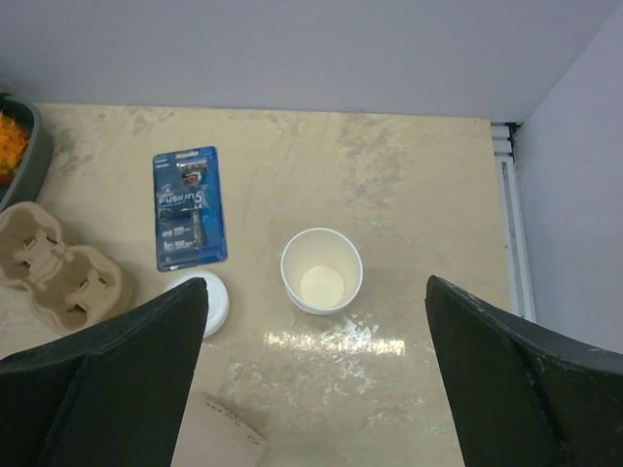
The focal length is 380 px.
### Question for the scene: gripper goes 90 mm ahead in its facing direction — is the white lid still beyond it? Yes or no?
yes

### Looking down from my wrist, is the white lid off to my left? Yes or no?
yes

